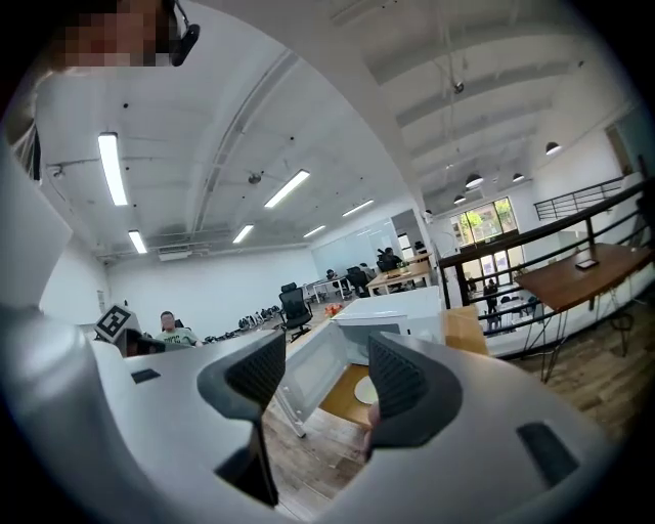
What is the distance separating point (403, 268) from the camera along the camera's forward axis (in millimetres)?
2509

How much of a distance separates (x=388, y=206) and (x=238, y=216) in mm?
4911

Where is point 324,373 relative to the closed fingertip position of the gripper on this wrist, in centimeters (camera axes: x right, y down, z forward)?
(-0.7, 39.9, 42.4)

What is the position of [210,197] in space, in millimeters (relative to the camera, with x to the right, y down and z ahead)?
(-2481, -1302, 2657)

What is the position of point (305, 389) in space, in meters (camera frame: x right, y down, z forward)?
(-0.078, 0.447, 0.433)

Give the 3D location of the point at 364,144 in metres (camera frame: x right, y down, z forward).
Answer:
(0.812, -2.548, 2.944)

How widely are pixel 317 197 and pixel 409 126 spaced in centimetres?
320.7

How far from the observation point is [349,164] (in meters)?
3.560

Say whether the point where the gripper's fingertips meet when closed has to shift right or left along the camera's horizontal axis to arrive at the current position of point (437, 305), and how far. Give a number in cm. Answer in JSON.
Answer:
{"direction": "right", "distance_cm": 36.9}

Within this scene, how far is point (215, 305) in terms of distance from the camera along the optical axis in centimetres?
421.2

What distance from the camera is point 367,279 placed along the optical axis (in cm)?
327.7

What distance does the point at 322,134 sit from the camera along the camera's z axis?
8.053 feet

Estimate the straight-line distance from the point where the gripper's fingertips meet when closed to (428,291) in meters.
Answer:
0.662

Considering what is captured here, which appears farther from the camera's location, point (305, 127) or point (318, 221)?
point (318, 221)

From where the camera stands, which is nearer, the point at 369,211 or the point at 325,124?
the point at 325,124

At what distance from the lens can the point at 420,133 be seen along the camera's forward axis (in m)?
2.618

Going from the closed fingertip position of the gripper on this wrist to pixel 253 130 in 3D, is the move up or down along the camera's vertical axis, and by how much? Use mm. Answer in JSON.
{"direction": "up", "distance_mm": 2105}

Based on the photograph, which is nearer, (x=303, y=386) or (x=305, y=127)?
(x=303, y=386)

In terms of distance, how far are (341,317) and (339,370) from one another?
0.243 meters

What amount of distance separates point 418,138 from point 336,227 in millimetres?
4043

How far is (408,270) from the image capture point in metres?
2.366

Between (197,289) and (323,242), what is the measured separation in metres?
4.852

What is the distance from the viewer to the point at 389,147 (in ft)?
4.069

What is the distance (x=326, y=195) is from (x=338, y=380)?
5039 mm

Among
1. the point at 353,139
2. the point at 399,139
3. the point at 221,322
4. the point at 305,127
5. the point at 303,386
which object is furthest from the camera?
the point at 221,322

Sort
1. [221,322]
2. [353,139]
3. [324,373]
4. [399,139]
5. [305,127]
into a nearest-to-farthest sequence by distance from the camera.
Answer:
[324,373]
[399,139]
[305,127]
[353,139]
[221,322]

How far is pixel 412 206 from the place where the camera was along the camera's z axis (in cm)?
464.0
